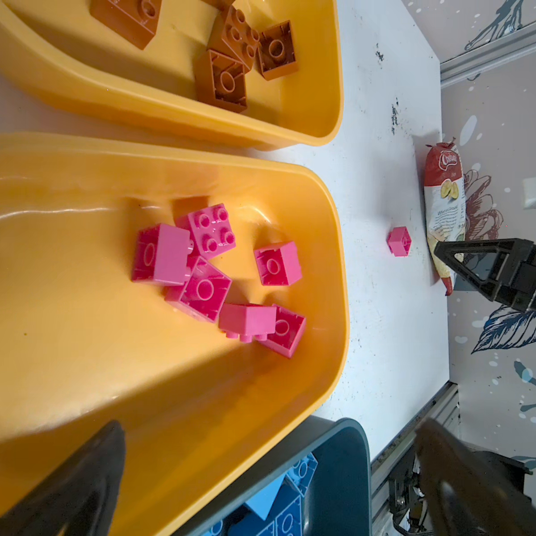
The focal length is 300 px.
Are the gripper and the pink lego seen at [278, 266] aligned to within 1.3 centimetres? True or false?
False.
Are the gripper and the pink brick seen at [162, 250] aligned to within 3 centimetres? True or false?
False.
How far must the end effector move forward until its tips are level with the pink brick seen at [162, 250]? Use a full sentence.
The axial distance from the jaws to the pink brick seen at [162, 250] is 9.2 centimetres.
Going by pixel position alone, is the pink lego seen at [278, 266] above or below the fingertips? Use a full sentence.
In the photo, the pink lego seen at [278, 266] is above the fingertips.
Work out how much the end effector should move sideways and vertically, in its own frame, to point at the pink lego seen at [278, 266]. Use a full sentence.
In the gripper frame, pointing the fingers straight at the pink lego seen at [278, 266] calls for a shift of 0.8 centimetres right and 2.9 centimetres down.
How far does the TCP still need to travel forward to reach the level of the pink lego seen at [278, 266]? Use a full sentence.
Only counting the approach direction, the pink lego seen at [278, 266] is forward of the fingertip plane by 16.1 centimetres.
